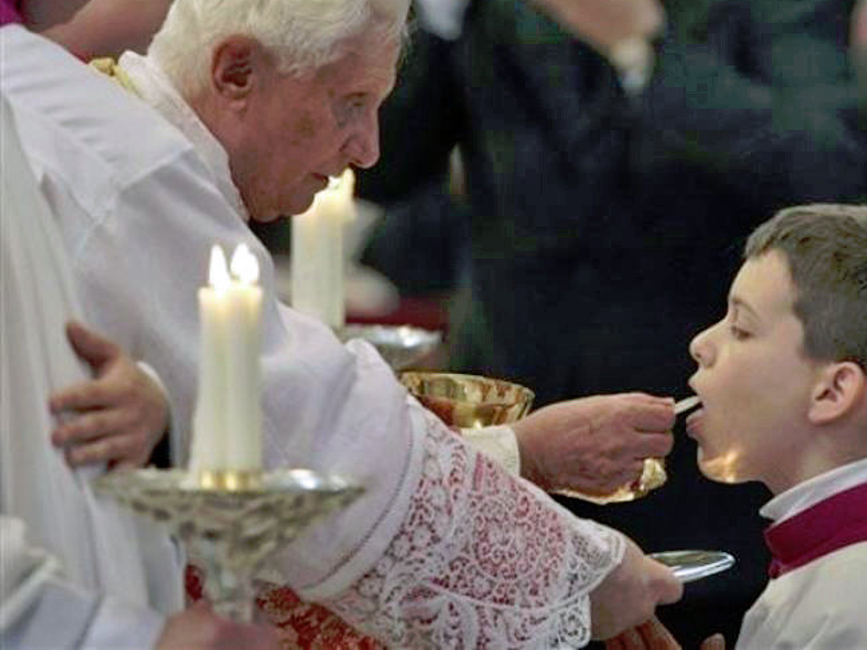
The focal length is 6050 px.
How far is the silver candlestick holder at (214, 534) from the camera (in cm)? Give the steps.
Edges: (98, 486), (361, 487)
Real span ≈ 22.8 cm
Apparent span = √((361 - 98)² + (487 - 486)²) = 263 px
Depth = focal length × real span / apparent span = 6050 × 22.8 / 263 = 524.5 cm
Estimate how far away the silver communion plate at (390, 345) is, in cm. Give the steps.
Edges: (340, 334), (441, 339)
Real span ≈ 14.3 cm
Apparent span = √((441 - 340)² + (339 - 334)²) = 101 px
Depth = focal length × real span / apparent span = 6050 × 14.3 / 101 = 856.6 cm
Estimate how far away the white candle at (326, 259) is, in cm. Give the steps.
Edges: (348, 169), (332, 330)
Real span ≈ 22.2 cm
Apparent span = √((348 - 332)² + (330 - 169)²) = 162 px
Depth = focal length × real span / apparent span = 6050 × 22.2 / 162 = 829.1 cm
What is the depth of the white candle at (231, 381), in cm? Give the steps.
Edges: (222, 247), (221, 488)
Real span ≈ 21.0 cm
Apparent span = √((222 - 221)² + (488 - 247)²) = 241 px
Depth = focal length × real span / apparent span = 6050 × 21.0 / 241 = 527.2 cm
